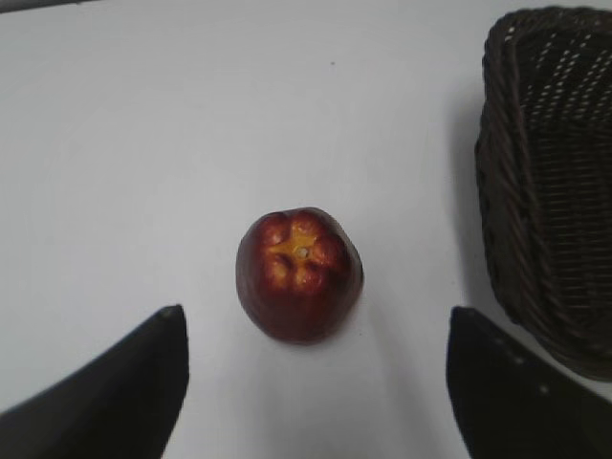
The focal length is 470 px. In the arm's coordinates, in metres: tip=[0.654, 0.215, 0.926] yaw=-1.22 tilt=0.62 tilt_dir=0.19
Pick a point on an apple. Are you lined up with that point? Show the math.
Apple: pixel (298, 276)
Where the gripper would land if it went straight down: (275, 332)
Offset right in the picture ≈ 0.006 m
Offset up in the picture ≈ 0.027 m
Picture right, in the arm's axes = (cos(yaw), sin(yaw)) = (cos(-1.22), sin(-1.22)) = (0.344, -0.939)
Picture up, in the arm's axes = (-sin(yaw), cos(yaw)) = (0.939, 0.344)
Move = offset right × picture right + offset up × picture up = 0.006 × (0.344, -0.939) + 0.027 × (0.939, 0.344) = (0.027, 0.004) m
Goal = tip + move = (0.654, 0.215) + (0.027, 0.004) = (0.681, 0.219) m
Distance to move = √(0.027² + 0.004²) = 0.027 m
Lined up (within 0.02 m)? 0.027 ≥ 0.02, so no
